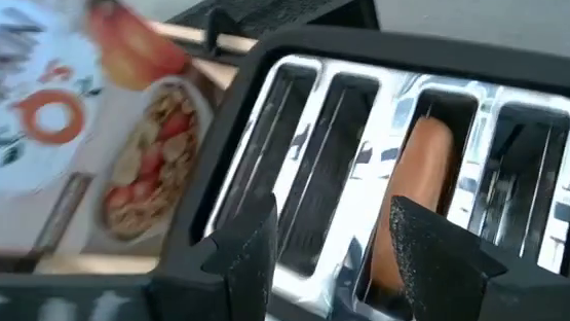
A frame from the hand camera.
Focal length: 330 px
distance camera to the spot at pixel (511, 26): 1177 mm
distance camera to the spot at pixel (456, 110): 194 mm
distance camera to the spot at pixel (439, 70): 198 mm
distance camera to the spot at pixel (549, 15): 1131 mm
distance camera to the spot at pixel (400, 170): 185 mm
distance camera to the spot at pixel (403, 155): 189 mm
